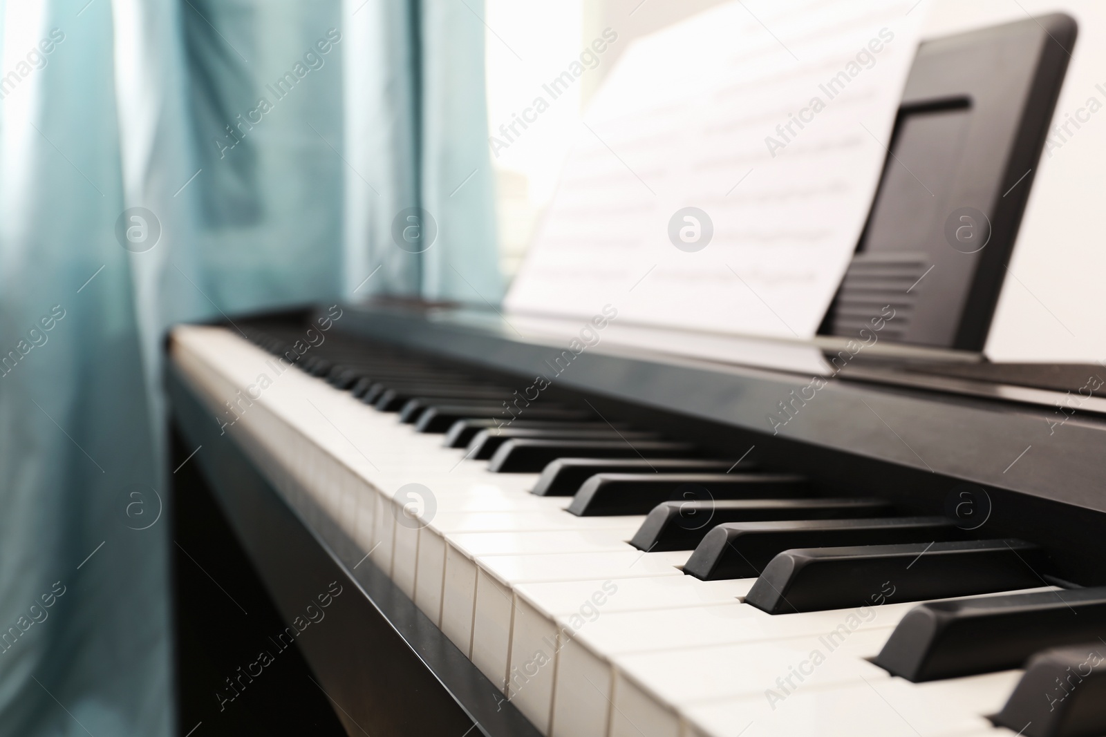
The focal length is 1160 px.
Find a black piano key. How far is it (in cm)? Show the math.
Location: (894, 569)
Edge pixels: (750, 589), (1044, 560)
Size in the image = √((1044 - 750)² + (589 - 560)²) = 295 px
Actual size ≈ 8.0 cm
Depth = focal length × actual size / size in the image = 1160 × 8.0 / 295 = 31.5 cm
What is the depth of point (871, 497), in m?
0.38
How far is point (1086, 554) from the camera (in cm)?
31.7
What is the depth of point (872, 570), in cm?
31.1
